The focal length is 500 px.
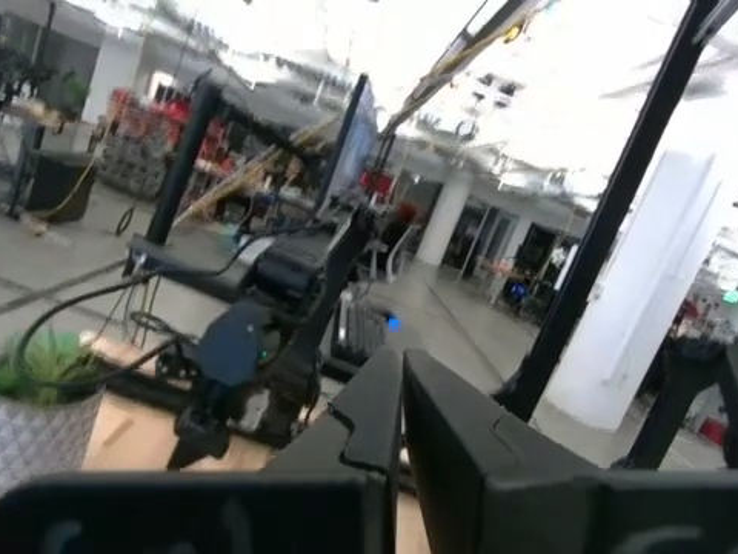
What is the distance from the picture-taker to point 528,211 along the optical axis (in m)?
5.282

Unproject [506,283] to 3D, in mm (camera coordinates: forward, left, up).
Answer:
(5392, -1476, -76)

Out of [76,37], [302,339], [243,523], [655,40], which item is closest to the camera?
[243,523]

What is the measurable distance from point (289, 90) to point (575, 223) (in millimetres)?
3261

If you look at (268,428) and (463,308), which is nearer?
(268,428)

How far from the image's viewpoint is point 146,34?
4.909 m

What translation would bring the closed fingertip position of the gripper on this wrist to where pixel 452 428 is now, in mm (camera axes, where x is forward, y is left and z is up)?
(-40, -4, -1)

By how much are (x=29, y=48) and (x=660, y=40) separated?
541.8cm

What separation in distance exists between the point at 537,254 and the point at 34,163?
483.4cm

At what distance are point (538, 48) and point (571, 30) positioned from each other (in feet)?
1.734

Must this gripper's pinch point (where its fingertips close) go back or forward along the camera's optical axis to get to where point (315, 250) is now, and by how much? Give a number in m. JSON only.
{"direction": "forward", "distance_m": 0.390}

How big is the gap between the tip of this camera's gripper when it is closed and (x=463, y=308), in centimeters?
532.6

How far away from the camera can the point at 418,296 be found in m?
5.194

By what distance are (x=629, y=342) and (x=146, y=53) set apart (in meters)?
5.194

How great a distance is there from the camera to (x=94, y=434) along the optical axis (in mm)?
687

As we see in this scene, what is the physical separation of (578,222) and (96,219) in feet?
15.981

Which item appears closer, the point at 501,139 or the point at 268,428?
the point at 268,428

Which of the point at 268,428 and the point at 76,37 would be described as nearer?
the point at 268,428

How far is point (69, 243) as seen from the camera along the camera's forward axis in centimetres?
394.4

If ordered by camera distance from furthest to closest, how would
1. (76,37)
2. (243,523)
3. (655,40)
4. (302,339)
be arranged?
(76,37) > (655,40) > (302,339) > (243,523)

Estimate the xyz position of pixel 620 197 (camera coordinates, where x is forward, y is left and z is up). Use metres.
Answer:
(0.753, -0.377, 0.119)

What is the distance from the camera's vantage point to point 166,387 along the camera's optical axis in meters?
0.845

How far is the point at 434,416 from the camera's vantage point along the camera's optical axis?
3.06 inches

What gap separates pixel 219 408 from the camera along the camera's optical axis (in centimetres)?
47.7

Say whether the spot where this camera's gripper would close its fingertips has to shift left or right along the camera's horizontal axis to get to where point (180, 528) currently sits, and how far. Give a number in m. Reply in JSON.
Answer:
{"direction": "left", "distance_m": 0.021}

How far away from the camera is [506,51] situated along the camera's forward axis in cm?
484.5

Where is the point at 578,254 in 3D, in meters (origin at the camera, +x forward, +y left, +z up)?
(0.784, -0.327, 0.035)
